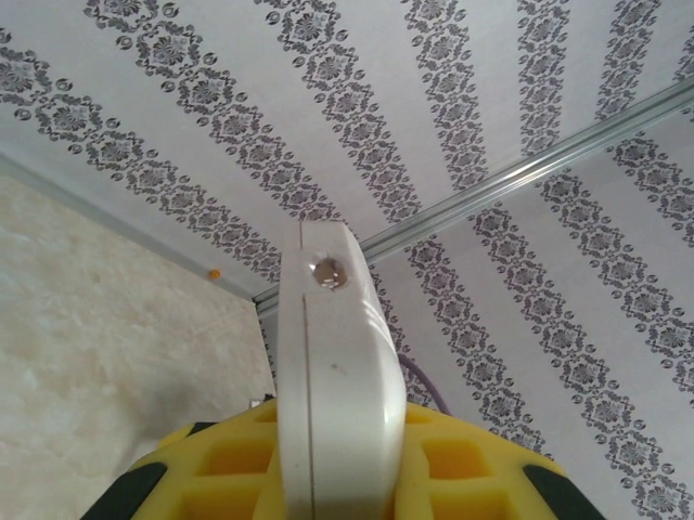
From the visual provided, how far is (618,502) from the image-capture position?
1.904 ft

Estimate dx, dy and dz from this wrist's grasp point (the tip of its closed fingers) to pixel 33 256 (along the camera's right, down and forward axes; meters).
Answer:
(-0.302, -0.041, 0.321)

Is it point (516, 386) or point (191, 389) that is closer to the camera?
point (191, 389)

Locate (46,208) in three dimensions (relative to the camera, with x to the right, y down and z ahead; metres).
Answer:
(-0.318, -0.060, 0.457)

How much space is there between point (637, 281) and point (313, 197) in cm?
53.2

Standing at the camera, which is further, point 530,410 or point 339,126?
point 530,410

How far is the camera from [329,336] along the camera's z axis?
0.210ft

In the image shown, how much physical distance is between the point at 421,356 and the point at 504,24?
1.710 ft

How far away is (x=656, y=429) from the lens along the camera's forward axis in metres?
0.59

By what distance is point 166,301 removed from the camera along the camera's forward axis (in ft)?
1.90

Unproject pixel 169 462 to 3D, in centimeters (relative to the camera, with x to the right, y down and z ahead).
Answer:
(-2.6, 3.0, 6.4)

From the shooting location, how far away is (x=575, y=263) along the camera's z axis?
714 millimetres

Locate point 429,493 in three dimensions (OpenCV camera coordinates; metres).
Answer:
(0.012, 0.031, 0.058)

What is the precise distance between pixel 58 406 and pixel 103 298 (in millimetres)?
139

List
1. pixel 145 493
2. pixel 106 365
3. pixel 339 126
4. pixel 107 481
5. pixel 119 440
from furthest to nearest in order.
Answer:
pixel 339 126, pixel 106 365, pixel 119 440, pixel 107 481, pixel 145 493

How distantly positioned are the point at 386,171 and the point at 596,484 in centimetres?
55.4

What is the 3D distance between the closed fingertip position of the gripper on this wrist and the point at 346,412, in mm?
39

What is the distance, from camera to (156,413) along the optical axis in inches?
18.43

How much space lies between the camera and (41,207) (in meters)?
0.45

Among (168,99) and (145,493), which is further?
(168,99)

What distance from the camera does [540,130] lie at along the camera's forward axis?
0.73 m

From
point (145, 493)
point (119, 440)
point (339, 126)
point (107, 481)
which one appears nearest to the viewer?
point (145, 493)

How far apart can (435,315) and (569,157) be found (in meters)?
0.38

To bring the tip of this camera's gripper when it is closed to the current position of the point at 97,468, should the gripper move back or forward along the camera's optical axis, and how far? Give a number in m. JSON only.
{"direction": "forward", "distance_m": 0.280}

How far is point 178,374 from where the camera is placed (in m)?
0.53

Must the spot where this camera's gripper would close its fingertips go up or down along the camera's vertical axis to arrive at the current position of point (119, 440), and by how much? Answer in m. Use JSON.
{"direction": "down", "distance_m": 0.137}

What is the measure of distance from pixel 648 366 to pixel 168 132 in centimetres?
73.9
